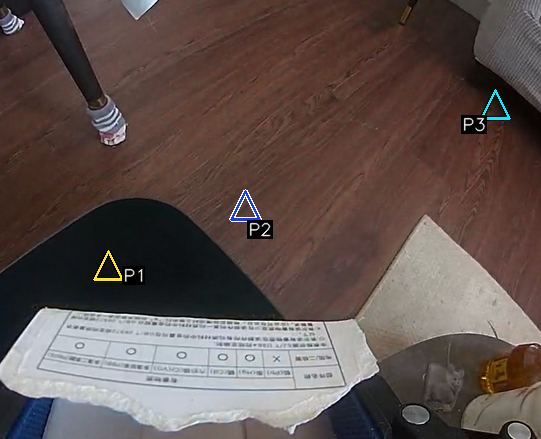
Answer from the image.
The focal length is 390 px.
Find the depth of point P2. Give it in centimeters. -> ~61.6 cm
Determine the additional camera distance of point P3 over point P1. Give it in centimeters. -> ~68.1 cm
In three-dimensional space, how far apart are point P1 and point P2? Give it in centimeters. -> ~37.8 cm
